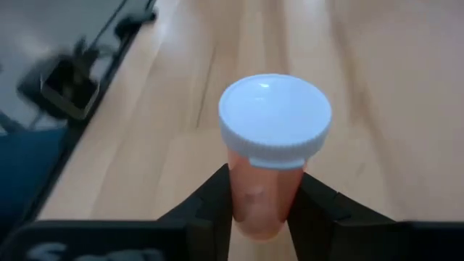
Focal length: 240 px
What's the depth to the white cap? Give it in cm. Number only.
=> 5.6
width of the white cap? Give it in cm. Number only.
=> 2.5
